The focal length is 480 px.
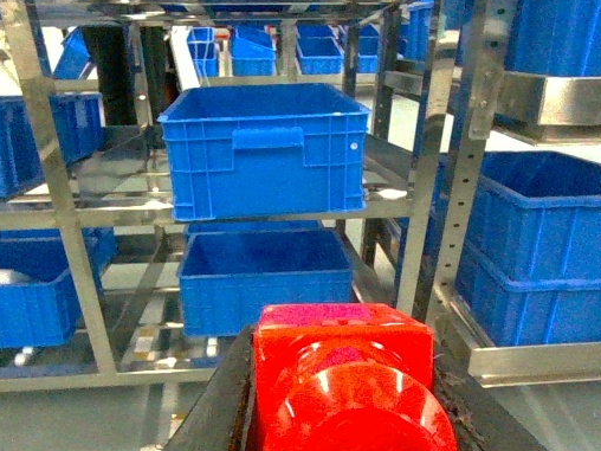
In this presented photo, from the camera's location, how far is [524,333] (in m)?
0.995

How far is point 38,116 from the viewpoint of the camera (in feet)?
2.511

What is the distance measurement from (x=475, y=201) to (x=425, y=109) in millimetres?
333

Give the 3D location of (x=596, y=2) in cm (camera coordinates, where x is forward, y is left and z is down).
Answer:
(68.1, -41.5, -31.2)

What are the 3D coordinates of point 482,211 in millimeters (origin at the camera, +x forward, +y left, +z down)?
(1041, -392, -30)

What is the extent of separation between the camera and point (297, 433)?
0.217ft

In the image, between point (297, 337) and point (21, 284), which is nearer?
point (297, 337)

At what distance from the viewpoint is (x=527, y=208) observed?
0.886 meters

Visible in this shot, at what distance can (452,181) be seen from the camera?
935mm

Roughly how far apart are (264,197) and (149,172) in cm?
74.6

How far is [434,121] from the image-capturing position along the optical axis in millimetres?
830

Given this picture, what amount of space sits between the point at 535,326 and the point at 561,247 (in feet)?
0.591

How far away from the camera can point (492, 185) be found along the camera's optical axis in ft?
3.262

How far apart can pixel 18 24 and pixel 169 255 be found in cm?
111.2

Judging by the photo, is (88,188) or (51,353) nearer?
(88,188)

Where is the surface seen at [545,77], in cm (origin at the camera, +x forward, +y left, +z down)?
(72.3, -36.7, -22.2)

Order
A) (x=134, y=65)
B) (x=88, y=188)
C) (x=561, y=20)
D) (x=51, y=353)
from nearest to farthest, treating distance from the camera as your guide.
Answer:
(x=561, y=20)
(x=88, y=188)
(x=51, y=353)
(x=134, y=65)

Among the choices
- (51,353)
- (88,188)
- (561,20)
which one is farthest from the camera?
(51,353)

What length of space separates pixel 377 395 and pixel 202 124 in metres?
0.674

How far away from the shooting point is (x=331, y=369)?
73 mm

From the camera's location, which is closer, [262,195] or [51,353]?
[262,195]

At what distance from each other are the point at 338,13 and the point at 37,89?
0.728 m

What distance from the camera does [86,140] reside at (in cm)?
135.3
